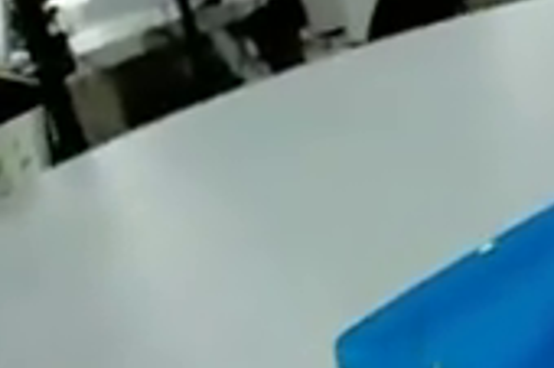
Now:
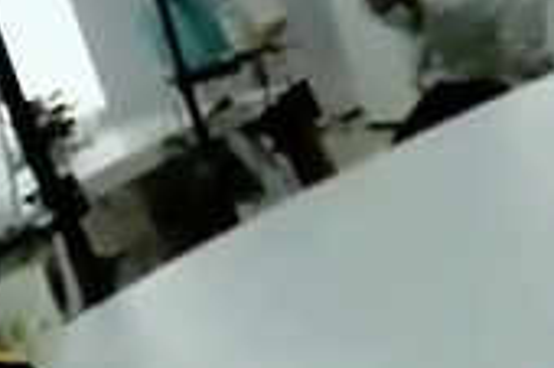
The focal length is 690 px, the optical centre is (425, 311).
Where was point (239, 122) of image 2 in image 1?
[226, 20]
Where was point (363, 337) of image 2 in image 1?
[365, 182]
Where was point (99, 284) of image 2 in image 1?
[78, 148]
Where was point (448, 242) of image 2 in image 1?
[452, 113]
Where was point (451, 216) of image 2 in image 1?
[455, 93]
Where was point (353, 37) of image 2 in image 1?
out of view
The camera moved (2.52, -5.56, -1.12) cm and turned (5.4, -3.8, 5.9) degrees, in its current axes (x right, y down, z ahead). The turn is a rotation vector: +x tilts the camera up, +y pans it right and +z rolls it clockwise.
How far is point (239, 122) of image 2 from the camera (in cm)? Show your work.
Match in image 1: (226, 20)
Lens distortion: too large to triangulate
Depth by eye ≈ 208.3 cm
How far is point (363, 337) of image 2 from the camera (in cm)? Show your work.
Match in image 1: (365, 182)
Lens distortion: small
Corrected for the turn = (365, 182) rotated by (-5.4, 3.8, -5.9) degrees = (402, 253)
Disparity in y = 253 − 337 = -84 px
Pixels from centre = 253 − 311 = -58 px
Depth = (focal length × move down − pixels from centre × move ahead) / disparity = (690 × (-5.56) − (-58) × (-1.12)) / (-84) = (-3836.4 − 64.96) / (-84) = -3901.36 / (-84) = 46.4 cm
